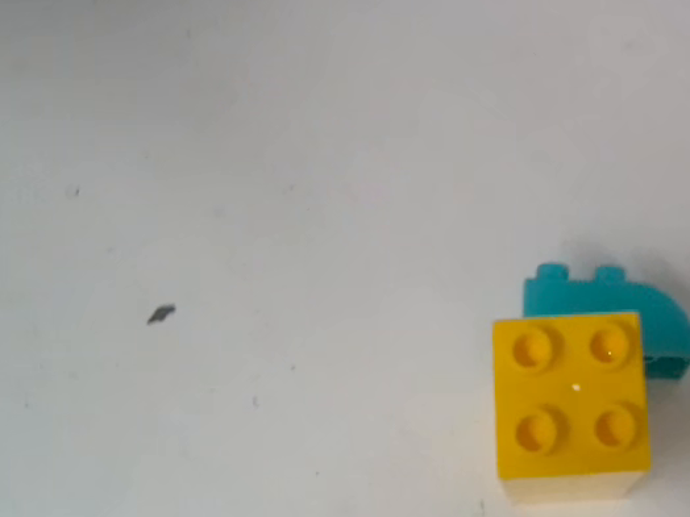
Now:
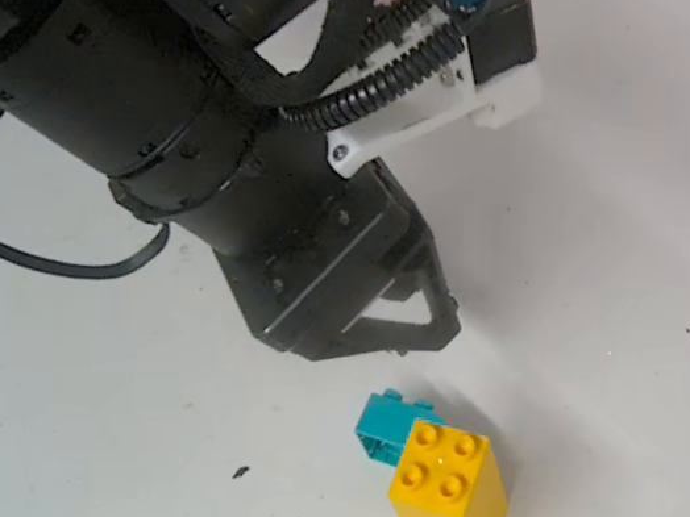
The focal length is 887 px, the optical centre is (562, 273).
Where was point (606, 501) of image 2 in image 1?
out of view
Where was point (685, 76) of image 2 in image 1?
out of view
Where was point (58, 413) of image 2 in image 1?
out of view
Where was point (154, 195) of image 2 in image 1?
moved
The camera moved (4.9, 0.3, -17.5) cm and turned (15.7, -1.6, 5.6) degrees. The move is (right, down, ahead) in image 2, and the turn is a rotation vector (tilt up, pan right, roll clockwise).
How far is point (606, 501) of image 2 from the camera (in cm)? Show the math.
In image 1: out of view, so can't triangulate
Depth: about 41.4 cm
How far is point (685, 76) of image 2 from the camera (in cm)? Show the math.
In image 1: out of view, so can't triangulate
Depth: about 55.3 cm
